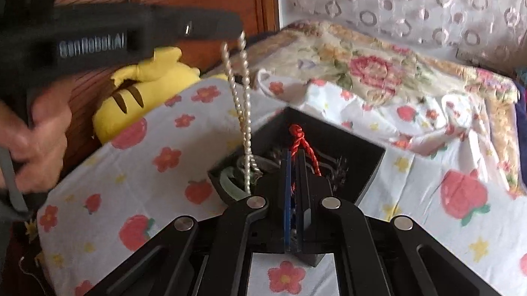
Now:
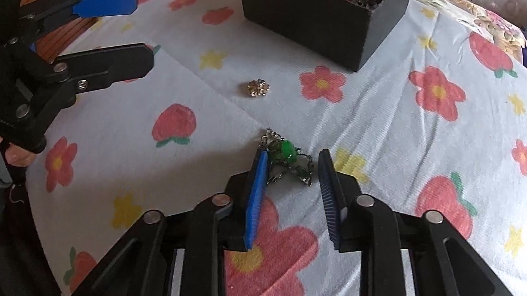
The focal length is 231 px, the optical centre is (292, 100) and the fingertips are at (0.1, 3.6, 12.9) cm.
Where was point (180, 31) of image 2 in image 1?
[169, 204]
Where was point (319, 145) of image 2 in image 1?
out of view
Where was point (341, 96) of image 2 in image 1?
[300, 288]
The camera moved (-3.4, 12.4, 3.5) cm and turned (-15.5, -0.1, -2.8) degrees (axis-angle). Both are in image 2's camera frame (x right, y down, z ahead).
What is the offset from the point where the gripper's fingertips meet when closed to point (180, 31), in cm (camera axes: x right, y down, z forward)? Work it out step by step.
In image 1: (169, 204)
Lens distortion: too large to triangulate
Depth by eye ≈ 21.1 cm
Right of the camera ≈ -11.6 cm
Down from the camera ≈ -7.1 cm
From the fingertips = (right, down, depth) - fingertips = (-11.6, -7.1, 21.1) - (0.1, 3.6, 12.9) = (-11.7, -10.7, 8.2) cm
Between the fingers? no
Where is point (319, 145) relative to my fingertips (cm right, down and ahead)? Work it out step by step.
In image 1: out of view, so can't triangulate
Depth by eye ≈ 13.6 cm
Right of the camera = (x - centre x) · depth / focal length = (319 - 292) · 13.6 / 231 = 1.6 cm
Down from the camera = (y - centre y) · depth / focal length = (145 - 100) · 13.6 / 231 = 2.6 cm
From the fingertips = (right, down, depth) - fingertips = (1.6, 2.6, 13.6) - (0.1, 3.6, 12.9) = (1.5, -1.0, 0.7) cm
Between the fingers? maybe
